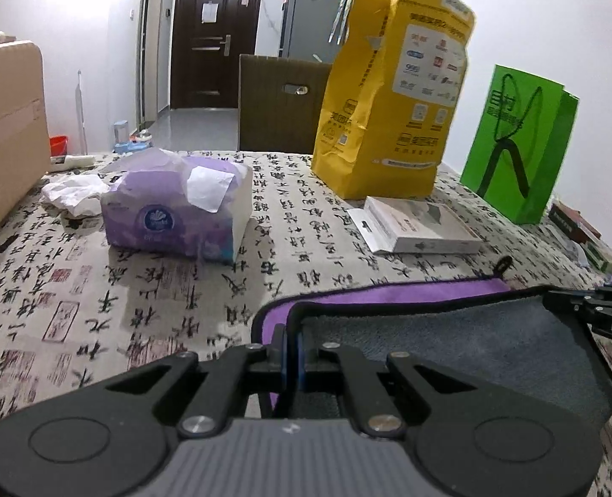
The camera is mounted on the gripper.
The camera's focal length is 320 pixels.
(1) Check if the tissue box at [175, 212] is closer to camera than the spot at pixel [260, 234]. Return a boolean.
Solution: True
(2) Checking: how far is the towel at [464, 345] from my camera right now (mm)? No need to be exact.
Solution: The distance from the camera to the towel at [464, 345] is 212 millimeters.
(3) Give me the depth of the spot at pixel [190, 112]. [mm] No need to be exact.
Solution: The range from the camera to the spot at pixel [190, 112] is 3816 millimeters.
(4) Depth comparison between the spot at pixel [297, 11] and the spot at pixel [392, 230]: which is farther?
Solution: As for the spot at pixel [297, 11] and the spot at pixel [392, 230], the farther away is the spot at pixel [297, 11].
